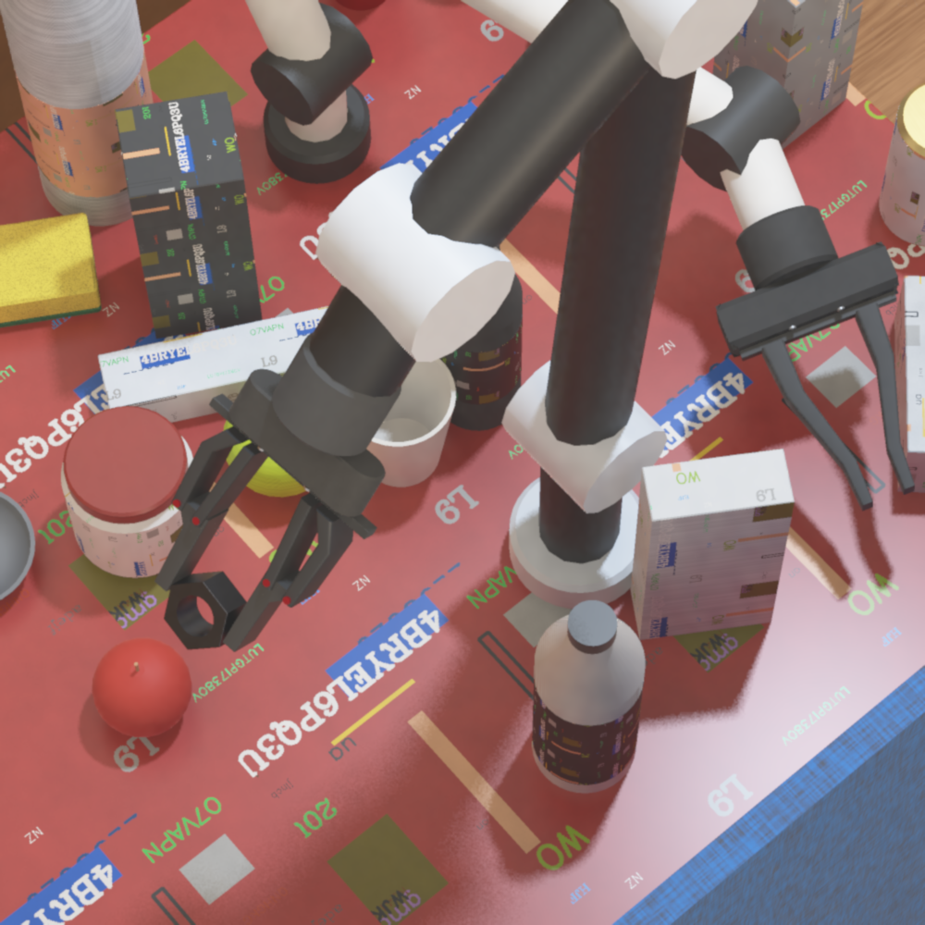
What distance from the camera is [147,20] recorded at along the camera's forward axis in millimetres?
2825

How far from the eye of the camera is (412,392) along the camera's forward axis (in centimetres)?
223.7

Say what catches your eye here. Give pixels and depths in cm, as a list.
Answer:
- nut (190, 616): 185.0 cm
- box (710, 543): 206.8 cm

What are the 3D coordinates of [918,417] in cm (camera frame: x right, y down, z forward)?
(30.4, -3.0, 219.6)

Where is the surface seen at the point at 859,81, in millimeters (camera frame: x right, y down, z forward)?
(398, -381, 3298)

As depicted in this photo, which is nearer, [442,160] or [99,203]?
[442,160]

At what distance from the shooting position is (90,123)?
221.6cm

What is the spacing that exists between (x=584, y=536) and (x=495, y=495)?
0.118 metres

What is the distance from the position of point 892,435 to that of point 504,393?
0.874 ft

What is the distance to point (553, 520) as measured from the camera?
7.012 ft

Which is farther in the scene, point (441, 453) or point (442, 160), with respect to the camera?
point (441, 453)

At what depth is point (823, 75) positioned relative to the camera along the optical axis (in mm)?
2313

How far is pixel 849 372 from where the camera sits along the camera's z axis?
2282 millimetres

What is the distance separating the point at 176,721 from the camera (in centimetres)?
214.2

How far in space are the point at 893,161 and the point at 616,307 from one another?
448 millimetres

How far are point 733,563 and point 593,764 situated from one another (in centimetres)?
15.6

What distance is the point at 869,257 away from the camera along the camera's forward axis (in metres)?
2.161
